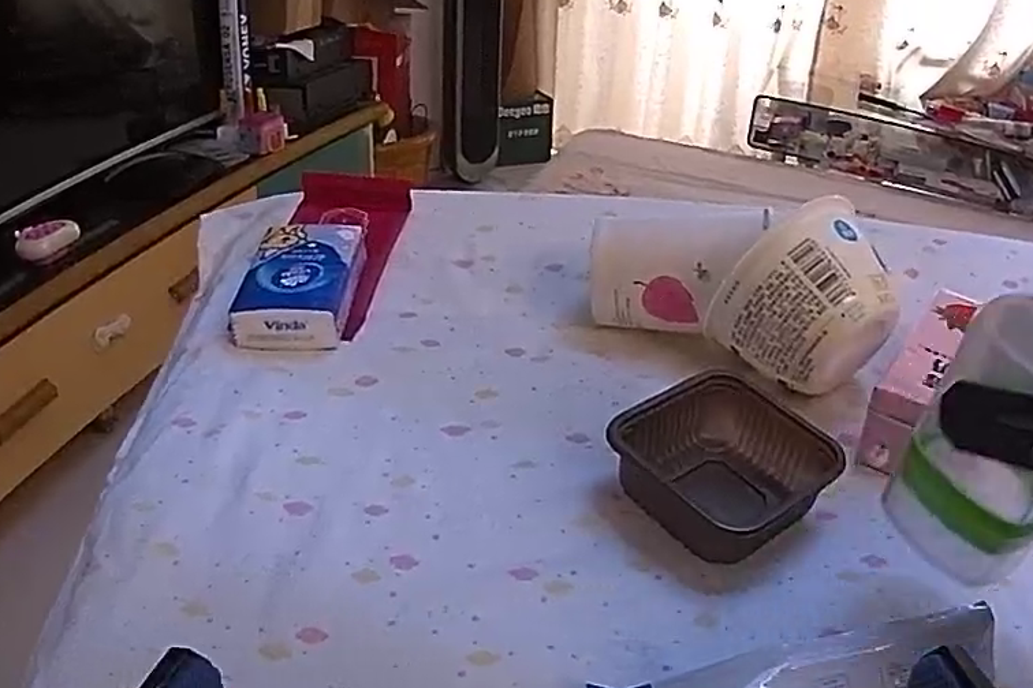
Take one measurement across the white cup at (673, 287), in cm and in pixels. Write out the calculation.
Physical size ≈ 5.9 cm
Edges: (671, 332), (679, 212)
Apparent size = √((679 - 671)² + (332 - 212)²) = 120 px
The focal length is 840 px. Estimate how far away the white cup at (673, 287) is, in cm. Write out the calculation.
Depth = focal length · physical size / apparent size = 840 · 5.9 / 120 = 41.3 cm
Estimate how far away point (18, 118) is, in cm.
132.7
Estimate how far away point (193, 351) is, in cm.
39.0
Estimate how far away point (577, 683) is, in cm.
24.9
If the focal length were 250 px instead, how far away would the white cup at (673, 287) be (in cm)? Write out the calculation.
Depth = focal length · physical size / apparent size = 250 · 5.9 / 120 = 12.3 cm
